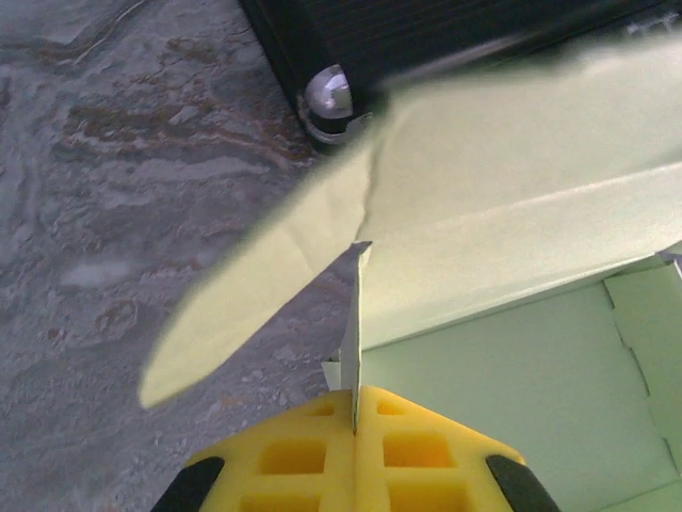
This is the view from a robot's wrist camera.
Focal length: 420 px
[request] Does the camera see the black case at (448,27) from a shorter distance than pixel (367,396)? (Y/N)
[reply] N.
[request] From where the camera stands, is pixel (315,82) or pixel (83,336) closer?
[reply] Should be pixel (315,82).
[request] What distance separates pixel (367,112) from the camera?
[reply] Maybe 0.182 m.
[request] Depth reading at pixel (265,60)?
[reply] 0.244 m or so.
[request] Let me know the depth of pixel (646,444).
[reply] The depth is 0.196 m.
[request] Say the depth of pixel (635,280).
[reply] Roughly 0.198 m.
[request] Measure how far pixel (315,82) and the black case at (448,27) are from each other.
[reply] Just about 0.063 m.
